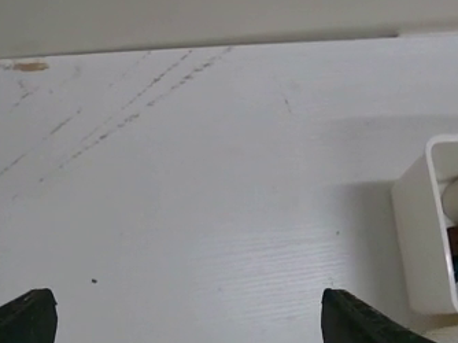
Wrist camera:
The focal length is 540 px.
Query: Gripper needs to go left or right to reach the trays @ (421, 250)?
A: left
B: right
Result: B
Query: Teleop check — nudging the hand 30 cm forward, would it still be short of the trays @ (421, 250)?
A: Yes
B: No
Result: B
